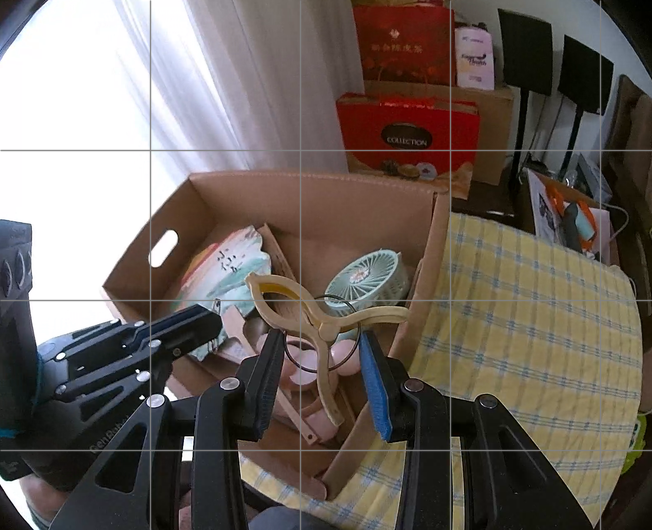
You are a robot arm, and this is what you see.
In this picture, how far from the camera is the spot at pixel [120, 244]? 30.7 cm
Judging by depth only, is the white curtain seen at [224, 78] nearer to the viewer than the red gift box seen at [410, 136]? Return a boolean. True
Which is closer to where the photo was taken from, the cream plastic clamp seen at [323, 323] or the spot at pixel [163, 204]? The cream plastic clamp seen at [323, 323]
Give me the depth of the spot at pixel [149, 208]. 33.4 cm
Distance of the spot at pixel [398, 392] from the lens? 7.4 cm
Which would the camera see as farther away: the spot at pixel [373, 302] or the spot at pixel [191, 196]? The spot at pixel [191, 196]
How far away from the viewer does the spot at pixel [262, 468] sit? 10.6 cm
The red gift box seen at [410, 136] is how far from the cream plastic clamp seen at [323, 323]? 52.4 cm
